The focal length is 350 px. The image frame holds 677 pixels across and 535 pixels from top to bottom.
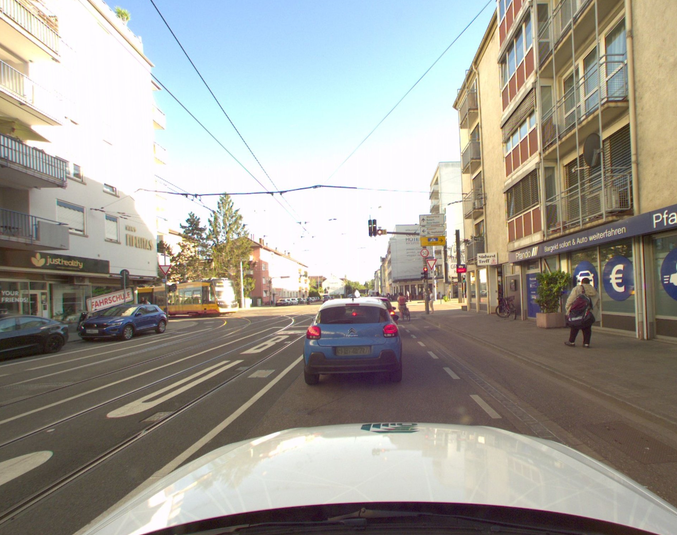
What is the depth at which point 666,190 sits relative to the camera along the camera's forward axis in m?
6.73

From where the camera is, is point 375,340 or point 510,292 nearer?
point 375,340

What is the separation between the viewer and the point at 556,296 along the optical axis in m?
10.4

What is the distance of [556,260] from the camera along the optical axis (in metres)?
11.2

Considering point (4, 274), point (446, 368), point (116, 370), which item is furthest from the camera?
point (4, 274)

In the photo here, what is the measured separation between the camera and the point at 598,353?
622 cm

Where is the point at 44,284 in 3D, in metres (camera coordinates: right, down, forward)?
(-15.26, 0.97, 20.56)

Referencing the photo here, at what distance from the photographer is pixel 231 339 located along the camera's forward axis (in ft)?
44.0

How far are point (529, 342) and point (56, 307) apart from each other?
2325cm

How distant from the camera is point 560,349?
703cm

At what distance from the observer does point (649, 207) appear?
281 inches

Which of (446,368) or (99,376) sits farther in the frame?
(99,376)

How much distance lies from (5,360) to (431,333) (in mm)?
13785

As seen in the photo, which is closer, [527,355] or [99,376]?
[527,355]

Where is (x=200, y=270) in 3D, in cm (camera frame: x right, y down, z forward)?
(-2181, 72, 5984)

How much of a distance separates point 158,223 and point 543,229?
26811 millimetres

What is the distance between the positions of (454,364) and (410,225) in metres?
68.8

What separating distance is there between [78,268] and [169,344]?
1015cm

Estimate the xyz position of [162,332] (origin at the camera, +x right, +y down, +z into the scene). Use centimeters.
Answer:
(-896, 344, 1923)

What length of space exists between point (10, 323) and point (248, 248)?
50737 millimetres

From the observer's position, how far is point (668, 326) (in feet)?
21.9

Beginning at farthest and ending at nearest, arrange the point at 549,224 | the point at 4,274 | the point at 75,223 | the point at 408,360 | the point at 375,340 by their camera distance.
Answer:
the point at 75,223
the point at 4,274
the point at 549,224
the point at 408,360
the point at 375,340

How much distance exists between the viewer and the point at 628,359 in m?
5.57
